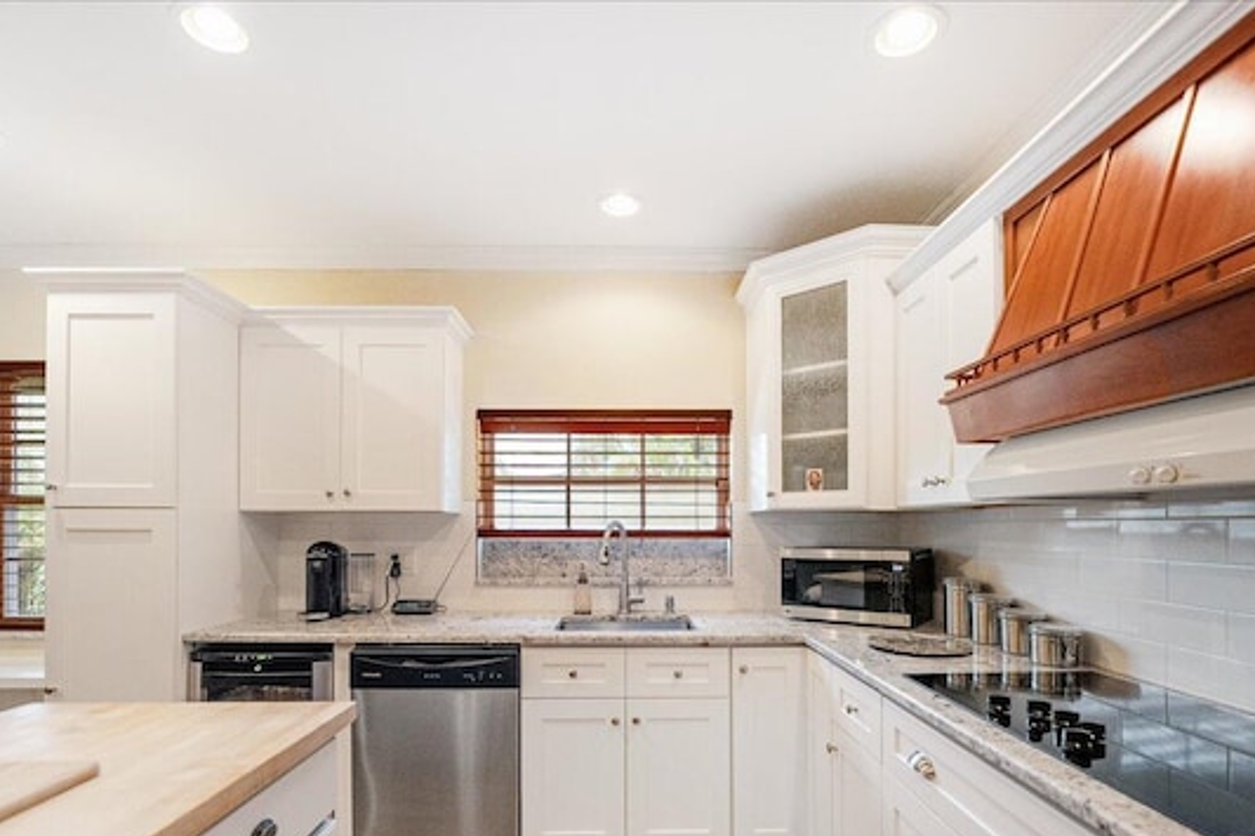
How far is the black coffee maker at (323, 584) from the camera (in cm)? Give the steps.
Endpoints: (326, 540), (325, 618)
Actual span ~ 34.8 cm
Span in the image = sqrt((326 - 325)**2 + (618 - 540)**2) = 78 px
Focal length ~ 660 px
Depth = focal length * actual span / span in the image = 660 * 34.8 / 78 = 294.5 cm
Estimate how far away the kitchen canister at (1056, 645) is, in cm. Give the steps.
Endpoints: (1029, 646), (1083, 646)
Actual span ~ 15.1 cm
Span in the image = 1083 - 1029 = 54 px
Depth = focal length * actual span / span in the image = 660 * 15.1 / 54 = 184.6 cm
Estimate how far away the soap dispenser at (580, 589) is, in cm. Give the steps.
Endpoints: (582, 563), (582, 615)
Actual span ~ 24.2 cm
Span in the image = 615 - 563 = 52 px
Depth = focal length * actual span / span in the image = 660 * 24.2 / 52 = 307.2 cm
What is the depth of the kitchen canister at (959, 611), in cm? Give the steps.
Endpoints: (962, 576), (962, 638)
Actual span ~ 22.7 cm
Span in the image = 638 - 576 = 62 px
Depth = focal length * actual span / span in the image = 660 * 22.7 / 62 = 241.6 cm
